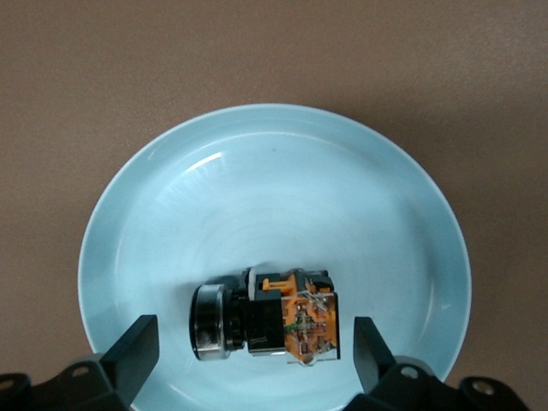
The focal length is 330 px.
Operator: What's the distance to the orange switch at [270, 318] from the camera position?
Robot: ~145 mm
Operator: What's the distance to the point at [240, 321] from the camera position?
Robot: ~148 mm
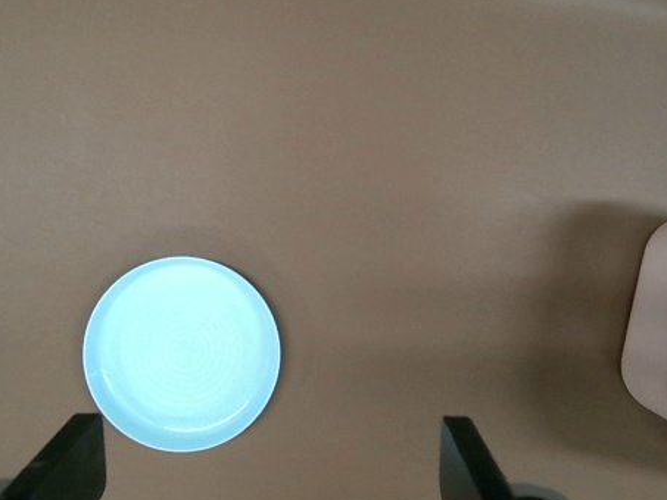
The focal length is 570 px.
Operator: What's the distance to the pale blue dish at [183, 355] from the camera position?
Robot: ~551 mm
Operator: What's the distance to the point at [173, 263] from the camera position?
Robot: ~542 mm
